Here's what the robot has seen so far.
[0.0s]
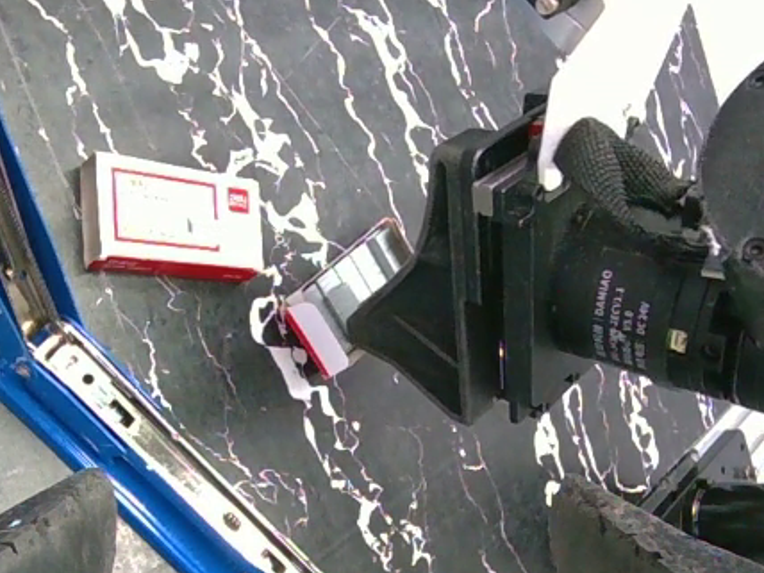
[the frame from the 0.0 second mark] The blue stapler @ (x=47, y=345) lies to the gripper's left.
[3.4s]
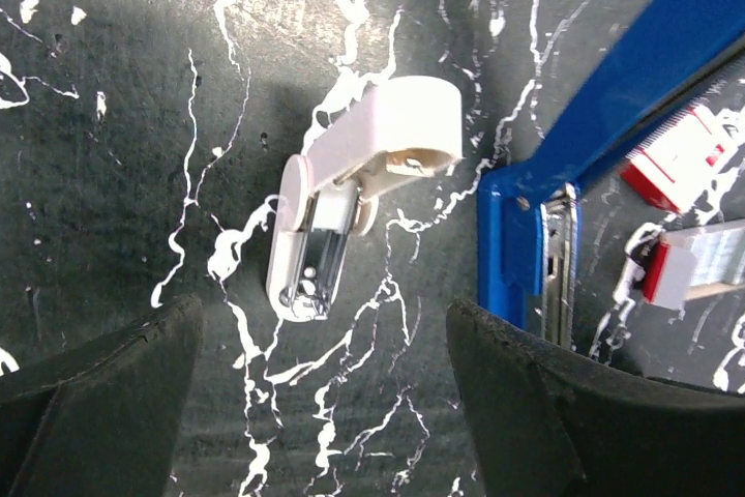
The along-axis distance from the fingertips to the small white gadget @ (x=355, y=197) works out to 2.3 cm.
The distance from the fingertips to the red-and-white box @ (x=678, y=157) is 17.6 cm.
